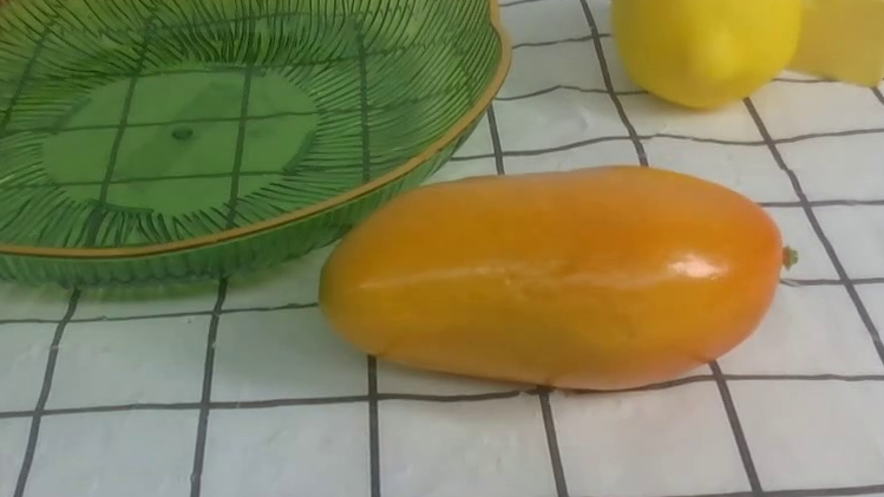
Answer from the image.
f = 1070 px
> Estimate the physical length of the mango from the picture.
about 11.8 centimeters
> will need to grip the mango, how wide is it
about 5.6 centimeters
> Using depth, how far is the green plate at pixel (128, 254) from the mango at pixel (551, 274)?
about 11.8 centimeters
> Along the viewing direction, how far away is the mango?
about 26.5 centimeters
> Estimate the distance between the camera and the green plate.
about 30.1 centimeters
